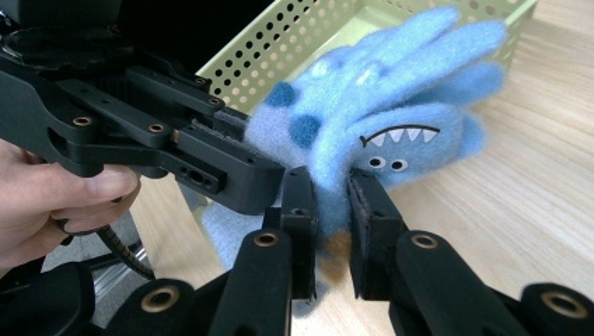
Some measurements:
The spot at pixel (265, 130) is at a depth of 10.4 cm.
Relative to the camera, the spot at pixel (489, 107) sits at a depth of 26.4 cm.
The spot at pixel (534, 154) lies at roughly 23.4 cm from the camera.
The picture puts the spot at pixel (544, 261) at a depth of 20.4 cm.
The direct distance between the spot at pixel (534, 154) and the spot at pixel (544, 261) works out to 8.1 cm.
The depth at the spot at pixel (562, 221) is 20.9 cm.
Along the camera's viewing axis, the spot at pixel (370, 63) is 9.6 cm out.
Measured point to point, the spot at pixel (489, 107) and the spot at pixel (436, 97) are 21.7 cm apart.
